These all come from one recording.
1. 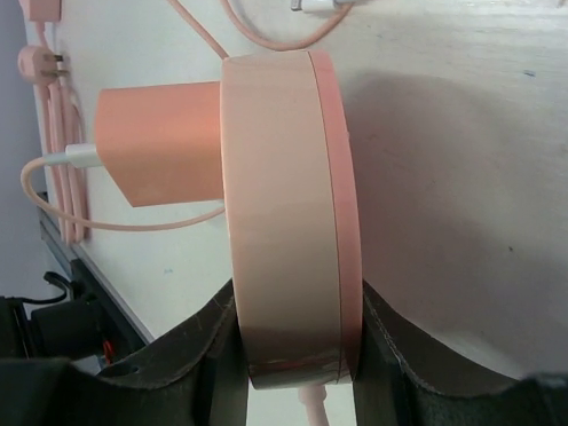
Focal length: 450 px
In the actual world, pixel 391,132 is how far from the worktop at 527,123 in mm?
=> Around 47 mm.
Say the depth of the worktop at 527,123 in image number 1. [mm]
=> Around 119 mm.
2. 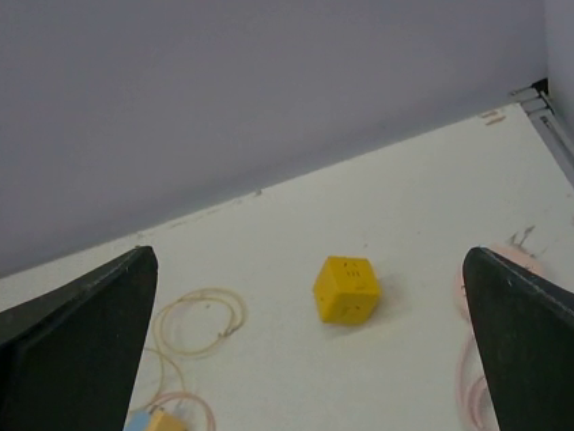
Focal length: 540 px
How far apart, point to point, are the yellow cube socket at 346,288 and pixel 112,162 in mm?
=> Around 496 mm.
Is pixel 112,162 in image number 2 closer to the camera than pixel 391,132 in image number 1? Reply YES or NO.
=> NO.
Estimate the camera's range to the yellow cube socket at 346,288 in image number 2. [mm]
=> Around 629 mm.
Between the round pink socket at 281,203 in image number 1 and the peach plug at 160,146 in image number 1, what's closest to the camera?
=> The round pink socket.
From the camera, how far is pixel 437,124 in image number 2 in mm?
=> Around 872 mm.
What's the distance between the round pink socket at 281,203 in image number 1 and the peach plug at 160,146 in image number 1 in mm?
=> Around 57 mm.
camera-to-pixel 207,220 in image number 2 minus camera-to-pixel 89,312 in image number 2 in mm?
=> Around 814 mm.
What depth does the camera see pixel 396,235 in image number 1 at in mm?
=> Around 160 mm.
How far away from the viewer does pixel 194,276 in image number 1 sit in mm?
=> Around 305 mm.
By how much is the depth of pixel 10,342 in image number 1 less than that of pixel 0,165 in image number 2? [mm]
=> 505 mm.
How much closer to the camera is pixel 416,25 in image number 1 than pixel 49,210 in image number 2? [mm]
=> 844 mm.
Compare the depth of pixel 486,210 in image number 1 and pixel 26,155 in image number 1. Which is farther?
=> Pixel 26,155 in image number 1.
